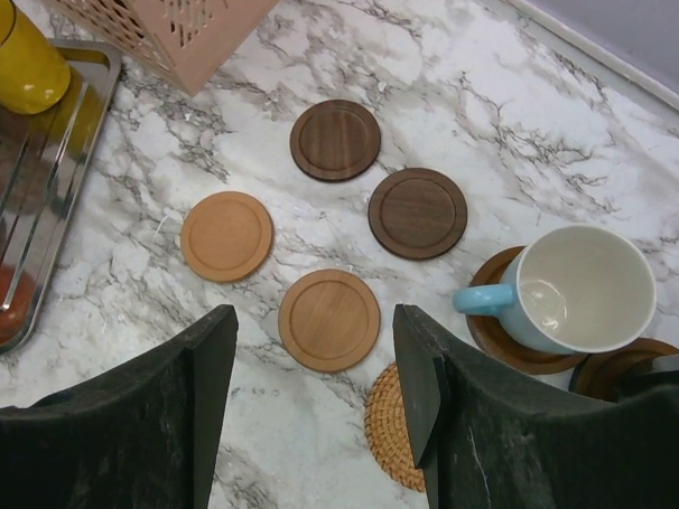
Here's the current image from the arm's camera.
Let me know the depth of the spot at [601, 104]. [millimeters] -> 426 mm
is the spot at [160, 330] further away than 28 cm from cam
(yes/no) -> yes
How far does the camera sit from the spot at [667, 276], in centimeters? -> 37.6 cm
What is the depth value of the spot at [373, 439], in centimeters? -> 35.7 cm
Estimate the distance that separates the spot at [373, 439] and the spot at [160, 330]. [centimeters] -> 21.4 cm
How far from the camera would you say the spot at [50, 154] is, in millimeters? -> 464 mm
